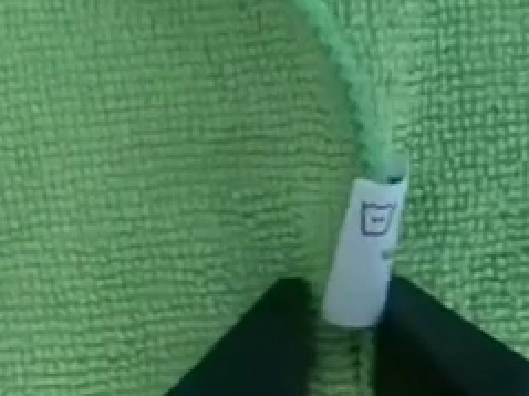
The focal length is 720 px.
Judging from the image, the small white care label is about 2 centimeters long.
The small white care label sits 9 centimeters from the camera.
